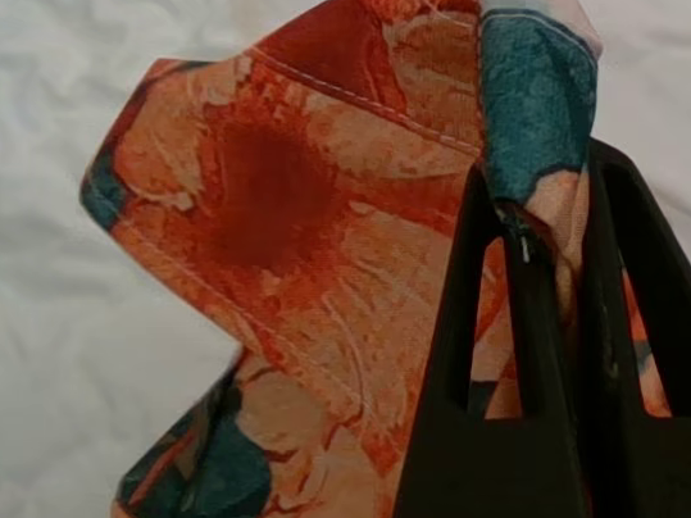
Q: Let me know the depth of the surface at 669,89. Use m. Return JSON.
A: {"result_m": 0.565}
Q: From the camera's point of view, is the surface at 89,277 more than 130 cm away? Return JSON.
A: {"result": false}
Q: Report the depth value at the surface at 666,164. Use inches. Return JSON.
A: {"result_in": 21.2}
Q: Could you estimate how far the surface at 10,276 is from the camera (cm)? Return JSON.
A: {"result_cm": 51.5}
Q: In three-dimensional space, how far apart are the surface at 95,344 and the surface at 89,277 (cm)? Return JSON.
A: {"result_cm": 4.0}
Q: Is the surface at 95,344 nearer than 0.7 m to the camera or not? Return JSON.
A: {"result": true}
